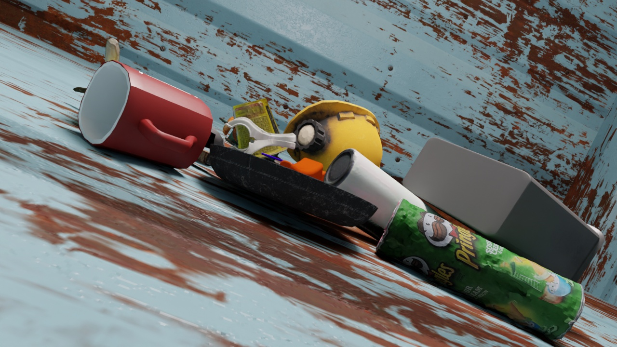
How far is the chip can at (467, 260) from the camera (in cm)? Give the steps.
Edges: (387, 222), (580, 316)
Real size across the line of sight ≈ 25.0 cm
Apparent size = √((580 - 387)² + (316 - 222)²) = 215 px
Focal length ≈ 440 px
Depth = focal length · real size / apparent size = 440 · 25.0 / 215 = 51.2 cm
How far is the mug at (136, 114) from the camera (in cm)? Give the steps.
Edges: (83, 93), (205, 146)
Real size across the line of sight ≈ 13.1 cm
Apparent size = √((205 - 83)² + (146 - 93)²) = 133 px
Depth = focal length · real size / apparent size = 440 · 13.1 / 133 = 43.3 cm
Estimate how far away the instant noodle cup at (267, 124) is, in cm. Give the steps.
Edges: (260, 99), (260, 157)
Real size across the line of sight ≈ 11.3 cm
Apparent size = 157 - 99 = 58 px
Depth = focal length · real size / apparent size = 440 · 11.3 / 58 = 85.7 cm
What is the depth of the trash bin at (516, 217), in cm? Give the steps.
Edges: (419, 152), (592, 258)
Real size across the line of sight ≈ 29.8 cm
Apparent size = √((592 - 419)² + (258 - 152)²) = 203 px
Depth = focal length · real size / apparent size = 440 · 29.8 / 203 = 64.6 cm
